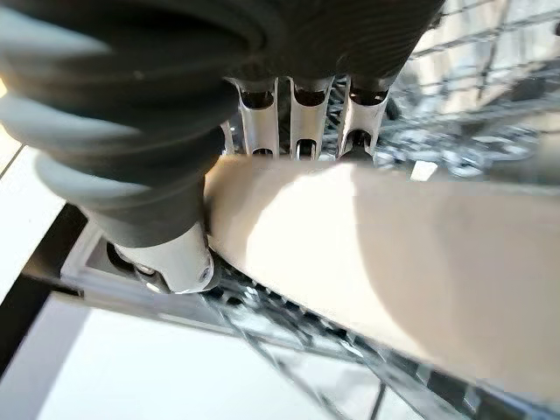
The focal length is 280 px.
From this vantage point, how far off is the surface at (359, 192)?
0.08m.
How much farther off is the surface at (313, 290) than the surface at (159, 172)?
0.02m.
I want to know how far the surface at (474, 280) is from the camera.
0.07m.
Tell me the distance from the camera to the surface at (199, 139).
0.07m.
